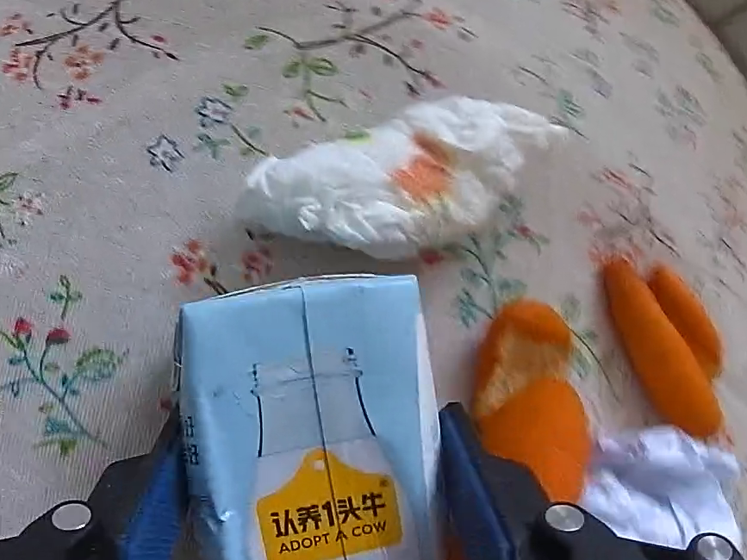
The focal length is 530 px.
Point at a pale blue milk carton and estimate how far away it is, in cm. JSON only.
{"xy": [322, 412], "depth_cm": 9.8}
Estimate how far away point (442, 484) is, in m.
0.10
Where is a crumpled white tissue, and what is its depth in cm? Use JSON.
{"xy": [392, 178], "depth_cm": 12.4}
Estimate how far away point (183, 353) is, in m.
0.10
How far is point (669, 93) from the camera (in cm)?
20.8
